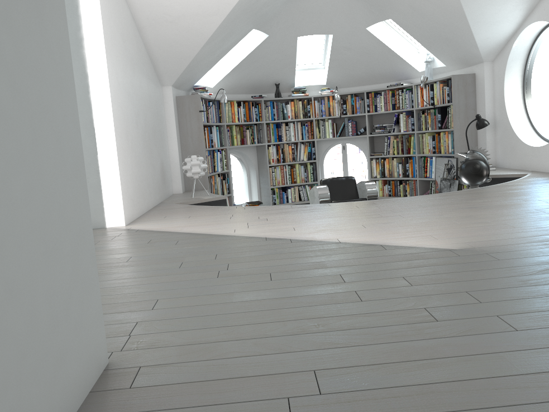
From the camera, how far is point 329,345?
5.04 feet

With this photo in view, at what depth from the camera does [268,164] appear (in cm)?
869

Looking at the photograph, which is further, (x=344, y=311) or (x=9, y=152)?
(x=344, y=311)

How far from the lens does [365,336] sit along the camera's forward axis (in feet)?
5.21

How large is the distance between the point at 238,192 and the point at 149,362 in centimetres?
2841

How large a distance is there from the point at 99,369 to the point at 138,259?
5.00 ft

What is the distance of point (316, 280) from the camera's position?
2.24m

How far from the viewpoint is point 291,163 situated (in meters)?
8.88

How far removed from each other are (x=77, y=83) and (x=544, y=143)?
17.8 feet

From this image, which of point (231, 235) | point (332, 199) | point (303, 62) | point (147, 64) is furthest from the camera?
point (303, 62)

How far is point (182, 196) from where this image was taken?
648 cm

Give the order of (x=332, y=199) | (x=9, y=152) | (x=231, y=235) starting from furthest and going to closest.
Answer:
(x=332, y=199), (x=231, y=235), (x=9, y=152)

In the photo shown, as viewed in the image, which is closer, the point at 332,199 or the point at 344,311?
the point at 344,311

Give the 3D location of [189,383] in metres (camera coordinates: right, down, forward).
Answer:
(-0.23, 0.49, 1.37)

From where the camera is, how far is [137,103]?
16.8 ft

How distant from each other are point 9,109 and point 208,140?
21.5ft

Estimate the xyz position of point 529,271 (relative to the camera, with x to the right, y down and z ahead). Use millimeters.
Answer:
(1087, 279, 2116)

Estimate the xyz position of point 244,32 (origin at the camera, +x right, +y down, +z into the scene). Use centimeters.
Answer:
(-41, -242, 685)

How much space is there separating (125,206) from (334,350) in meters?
3.26

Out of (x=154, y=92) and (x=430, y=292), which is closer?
(x=430, y=292)

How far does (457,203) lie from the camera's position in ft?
13.4

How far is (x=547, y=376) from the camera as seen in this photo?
125cm

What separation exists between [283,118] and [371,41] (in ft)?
6.66
